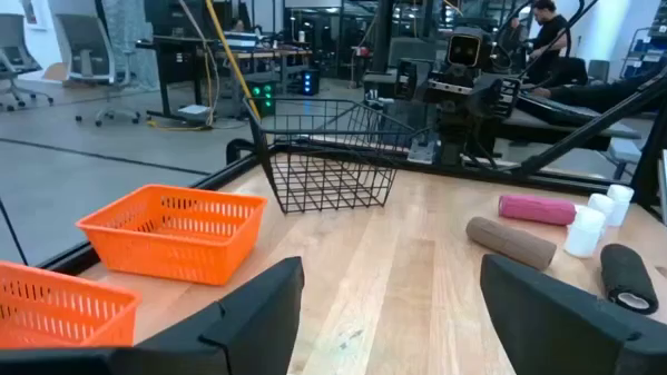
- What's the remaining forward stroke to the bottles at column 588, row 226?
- I'd say 323mm.
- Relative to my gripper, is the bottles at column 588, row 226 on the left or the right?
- Pretty sure it's right.
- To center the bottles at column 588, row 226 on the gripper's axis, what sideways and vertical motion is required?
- Go 280mm right and 127mm down.
